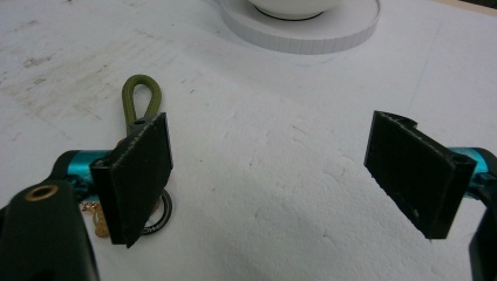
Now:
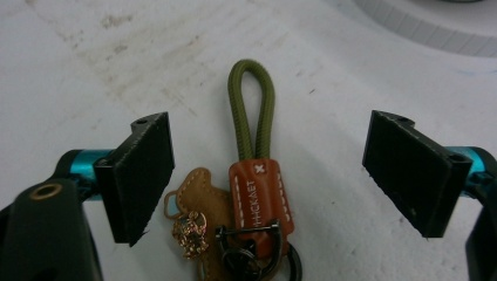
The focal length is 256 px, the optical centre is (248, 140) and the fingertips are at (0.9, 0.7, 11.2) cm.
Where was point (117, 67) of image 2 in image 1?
[37, 94]
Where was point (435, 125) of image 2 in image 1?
[280, 101]
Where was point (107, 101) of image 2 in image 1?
[26, 119]
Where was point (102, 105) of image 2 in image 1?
[22, 123]
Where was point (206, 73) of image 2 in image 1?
[111, 89]
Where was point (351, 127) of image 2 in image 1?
[219, 111]
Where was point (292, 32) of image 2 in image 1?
[180, 54]
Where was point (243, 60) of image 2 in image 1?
[134, 75]
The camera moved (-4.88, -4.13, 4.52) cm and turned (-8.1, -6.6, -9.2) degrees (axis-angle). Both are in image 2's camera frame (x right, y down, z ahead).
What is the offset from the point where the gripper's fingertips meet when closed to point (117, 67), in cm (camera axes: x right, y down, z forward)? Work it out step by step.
Match in image 1: (37, 94)
Lens distortion: small
With the camera's turn undone = (37, 94) rotated by (8.1, 6.6, 9.2) degrees = (87, 31)
Parallax in y = 31 - 67 = -36 px
Pixels from centre = 31 - 140 = -109 px
Depth = (focal length * move down - pixels from centre * move ahead) / parallax = (256 * (-4.13) - (-109) * 4.52) / (-36) = (-1057.28 - (-492.68)) / (-36) = -564.6 / (-36) = 15.7 cm
Right of the camera = (x - centre x) * depth / focal length = (117 - 248) * 15.7 / 256 = -8.0 cm
Down from the camera = (y - centre y) * depth / focal length = (67 - 140) * 15.7 / 256 = -4.5 cm
From the fingertips = (right, down, depth) - fingertips = (-8.0, -4.5, 15.7) - (0.9, 0.7, 11.2) = (-8.9, -5.2, 4.5) cm
Between the fingers? no
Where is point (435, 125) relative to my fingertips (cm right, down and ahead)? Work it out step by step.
Match in image 1: (280, 101)
Lens distortion: small
With the camera's turn undone = (280, 101) rotated by (8.1, 6.6, 9.2) degrees = (321, 70)
Parallax in x = 321 - 435 = -114 px
Pixels from centre = 321 - 248 = 73 px
Depth = (focal length * move right - pixels from centre * move ahead) / parallax = (256 * (-4.88) - 73 * 4.52) / (-114) = (-1249.28 - 329.96) / (-114) = -1579.24 / (-114) = 13.9 cm
Right of the camera = (x - centre x) * depth / focal length = (435 - 248) * 13.9 / 256 = 10.2 cm
Down from the camera = (y - centre y) * depth / focal length = (125 - 140) * 13.9 / 256 = -0.8 cm
From the fingertips = (right, down, depth) - fingertips = (10.2, -0.8, 13.9) - (0.9, 0.7, 11.2) = (9.3, -1.5, 2.7) cm
Between the fingers? no
